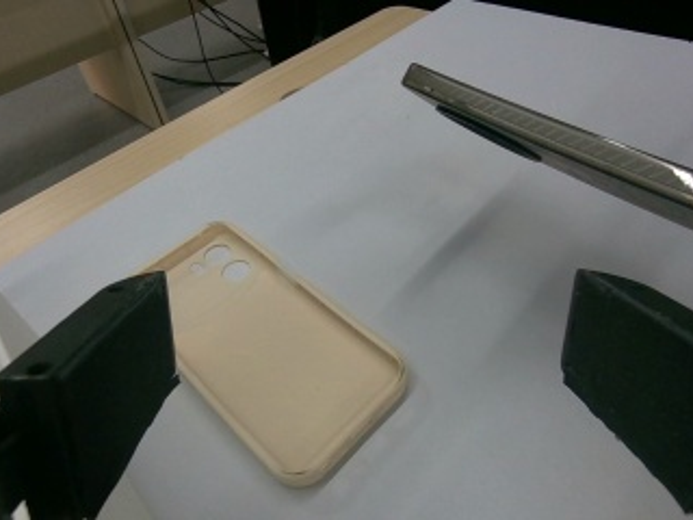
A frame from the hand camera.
- viewer distance to the case at [278, 380]: 0.237 meters.
- the spot at [451, 152] depth estimate: 0.361 meters.
- the spot at [522, 174] z-depth: 0.338 meters.
- the spot at [48, 29] z-depth: 1.340 meters.
- 3D distance between the spot at [477, 94] and the case at [278, 380]: 0.162 meters.
- the spot at [87, 141] ↔ the spot at [48, 29] distance: 0.483 meters.
- camera depth of the spot at [228, 50]: 2.109 meters.
- measured depth of the spot at [611, 113]: 0.377 meters.
